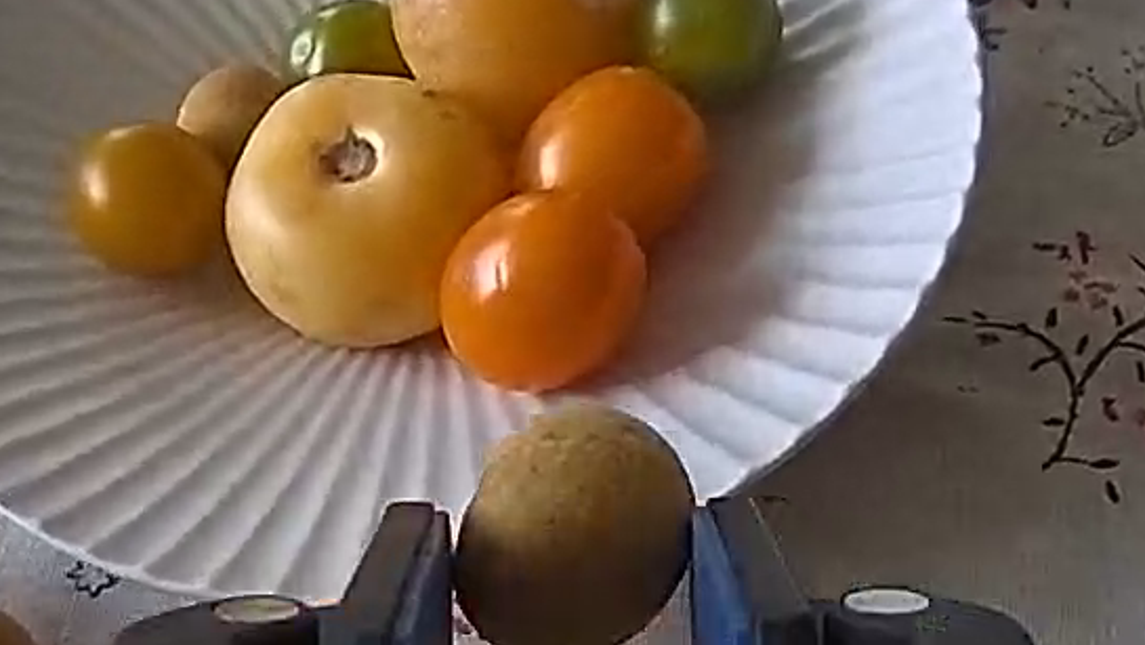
(1) If the robot picked up the white ribbed plate near (164, 433), which way would it have to carry it in the image to reach the smooth orange tomato near (538, 290), down or up?
A. up
B. down
Solution: A
(2) If the robot picked up the white ribbed plate near (164, 433), would it need to carry it left or right to reach the smooth orange tomato near (538, 290)?
A. right
B. left
Solution: A
(3) Is the smooth orange tomato near (538, 290) narrow enough to fit between fingers that open to 5.4 cm?
A. Yes
B. No
Solution: A
